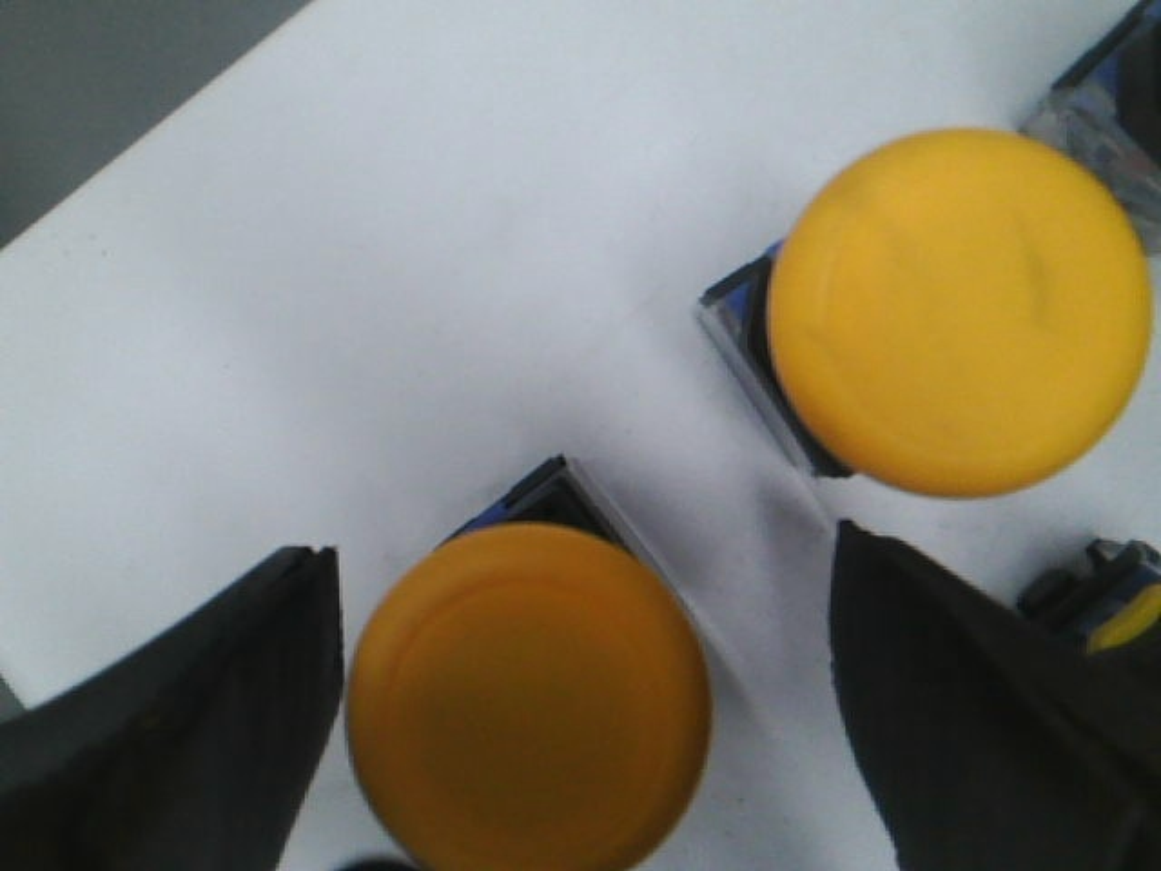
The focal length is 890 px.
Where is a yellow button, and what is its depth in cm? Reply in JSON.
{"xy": [525, 699], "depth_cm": 9.1}
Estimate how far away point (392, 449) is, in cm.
16.8
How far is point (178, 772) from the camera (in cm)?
7.6
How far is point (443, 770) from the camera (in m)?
0.091
